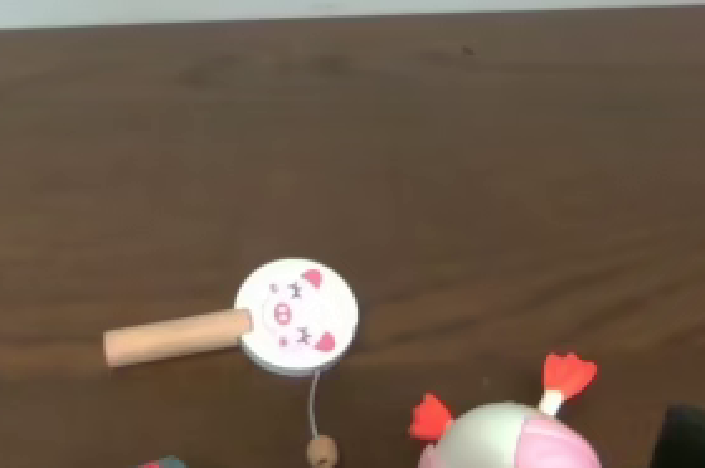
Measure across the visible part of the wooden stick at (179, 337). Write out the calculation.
Real size ≈ 5.8 cm
Edge pixels: (104, 350), (250, 325)
Apparent size = √((250 - 104)² + (350 - 325)²) = 148 px
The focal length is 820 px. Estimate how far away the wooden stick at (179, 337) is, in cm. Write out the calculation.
Distance from the camera = focal length × real size / apparent size = 820 × 5.8 / 148 = 32.1 cm
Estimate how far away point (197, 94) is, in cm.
52.2
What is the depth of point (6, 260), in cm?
38.5
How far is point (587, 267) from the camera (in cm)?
37.3
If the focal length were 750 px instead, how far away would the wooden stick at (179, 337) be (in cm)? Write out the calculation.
Distance from the camera = focal length × real size / apparent size = 750 × 5.8 / 148 = 29.4 cm
